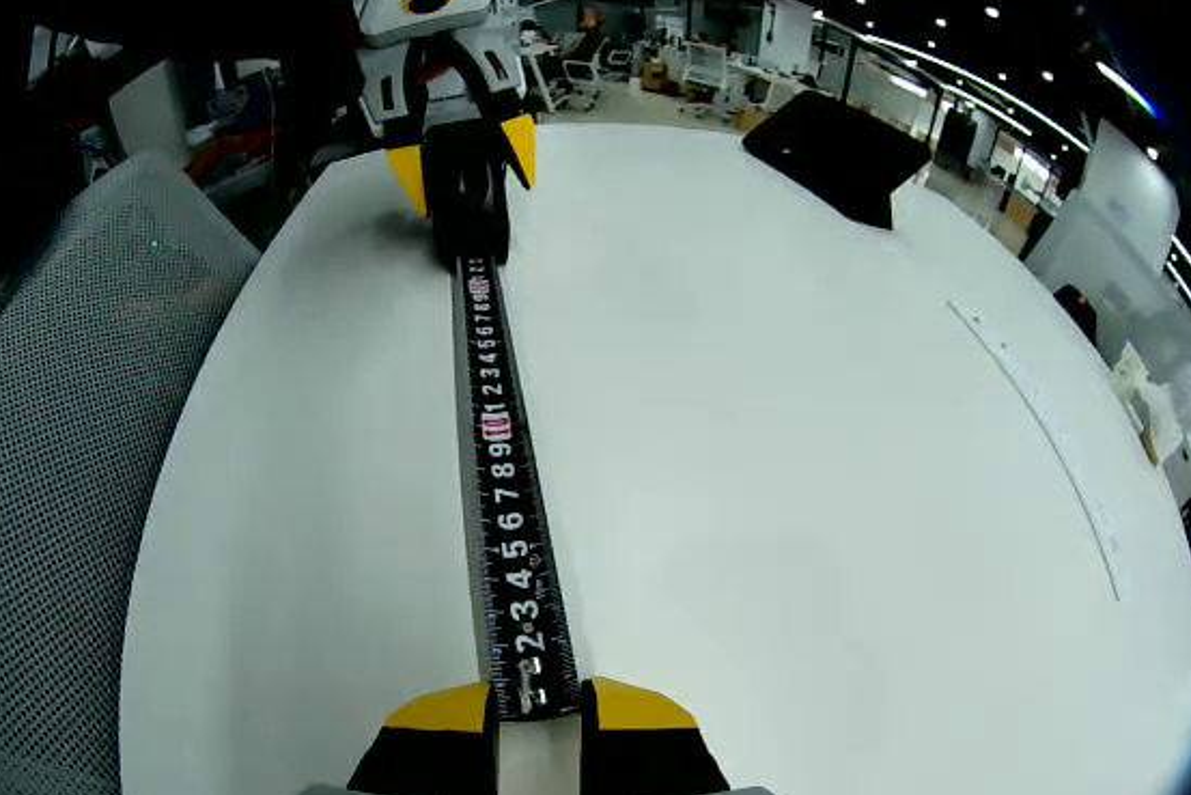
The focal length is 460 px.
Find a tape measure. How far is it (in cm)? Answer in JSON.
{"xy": [533, 675], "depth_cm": 11.8}
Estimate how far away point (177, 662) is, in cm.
12.2
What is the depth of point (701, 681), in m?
0.12
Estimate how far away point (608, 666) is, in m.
0.13
